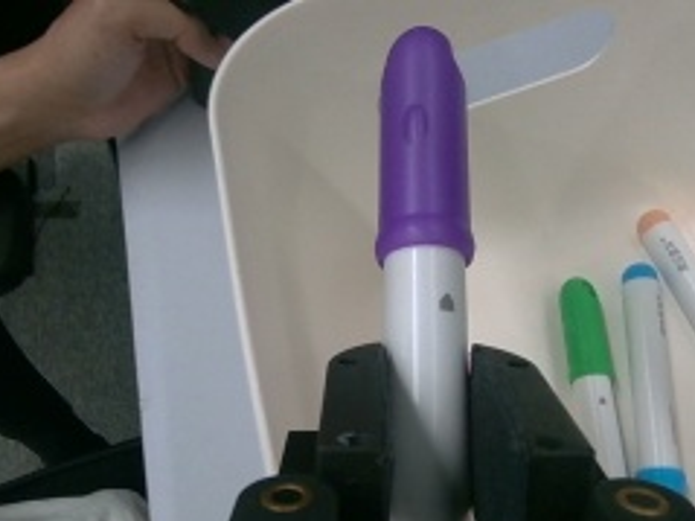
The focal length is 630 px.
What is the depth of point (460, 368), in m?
0.097
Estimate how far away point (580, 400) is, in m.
0.247
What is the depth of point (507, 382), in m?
0.087
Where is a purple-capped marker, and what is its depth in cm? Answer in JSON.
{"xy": [426, 181], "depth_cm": 10.5}
